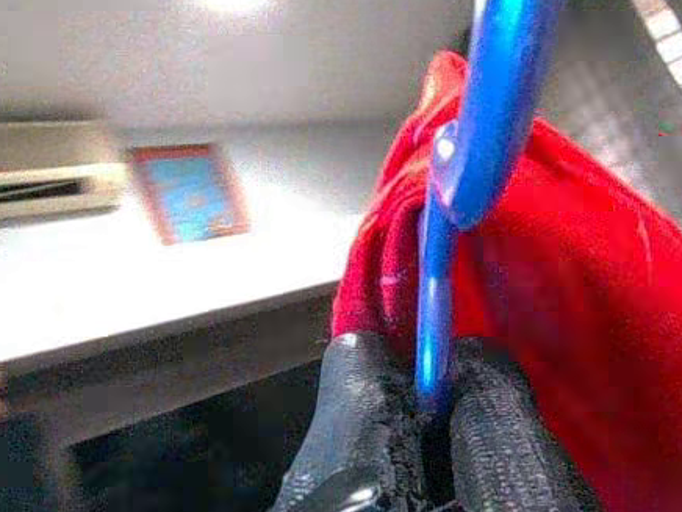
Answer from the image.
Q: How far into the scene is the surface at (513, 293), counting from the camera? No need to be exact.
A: 4 in.
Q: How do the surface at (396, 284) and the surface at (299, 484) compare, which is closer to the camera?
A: The surface at (299, 484).
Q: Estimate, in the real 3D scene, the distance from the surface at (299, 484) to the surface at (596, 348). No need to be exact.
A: 2 in.
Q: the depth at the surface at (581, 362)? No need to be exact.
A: 4 in.
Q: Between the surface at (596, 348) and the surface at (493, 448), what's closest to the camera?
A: The surface at (493, 448).
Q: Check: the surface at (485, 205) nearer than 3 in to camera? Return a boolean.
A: True
